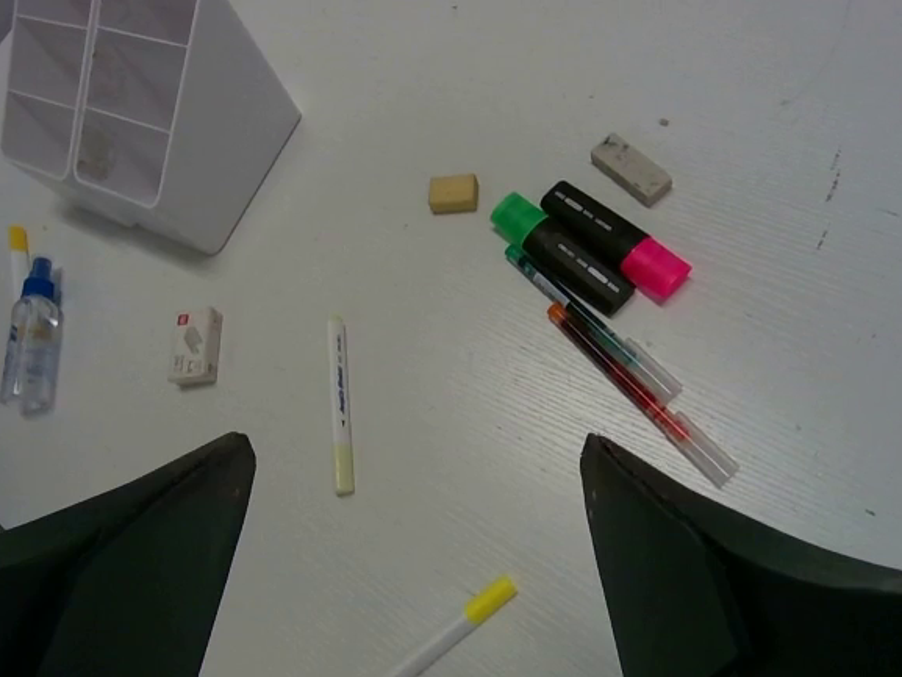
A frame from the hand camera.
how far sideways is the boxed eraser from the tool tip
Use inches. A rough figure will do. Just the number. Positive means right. -7
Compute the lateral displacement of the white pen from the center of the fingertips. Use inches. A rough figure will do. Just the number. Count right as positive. -2
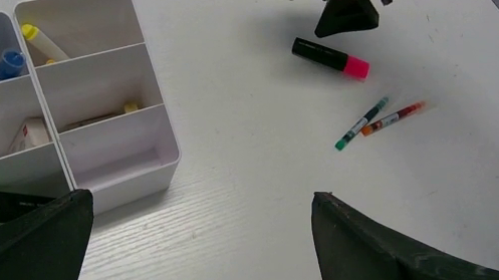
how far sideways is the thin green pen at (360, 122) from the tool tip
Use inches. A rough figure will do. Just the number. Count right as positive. +7
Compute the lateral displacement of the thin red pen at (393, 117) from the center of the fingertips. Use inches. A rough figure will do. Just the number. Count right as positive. +9
